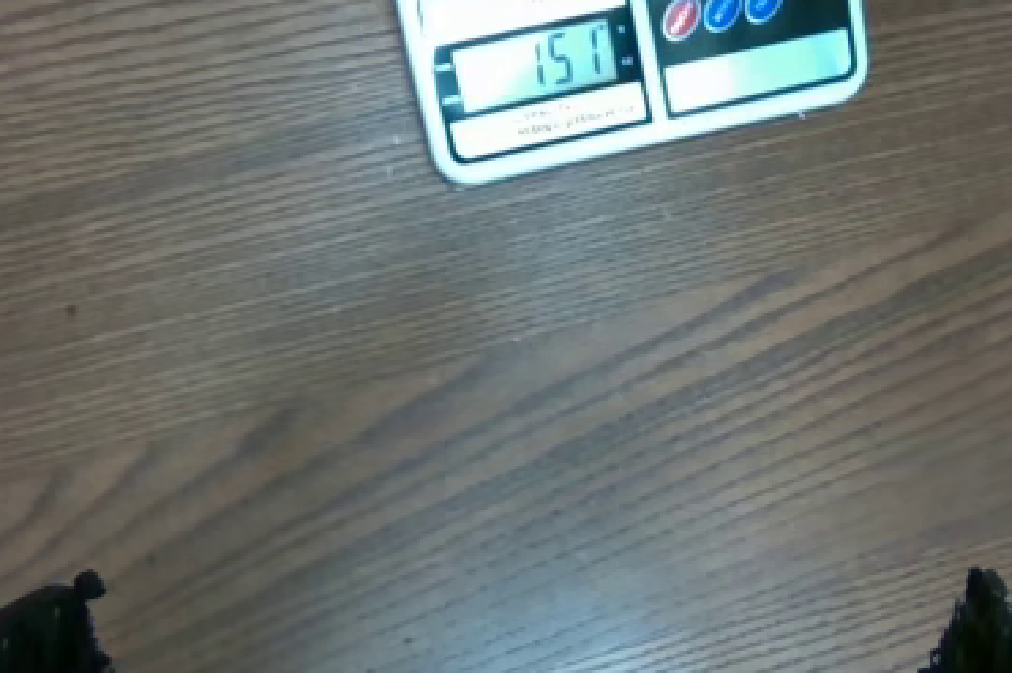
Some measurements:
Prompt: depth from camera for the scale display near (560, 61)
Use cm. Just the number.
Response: 29.2

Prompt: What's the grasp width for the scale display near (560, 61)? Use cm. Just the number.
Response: 2.1

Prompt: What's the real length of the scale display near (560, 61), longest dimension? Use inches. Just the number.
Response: 2.0

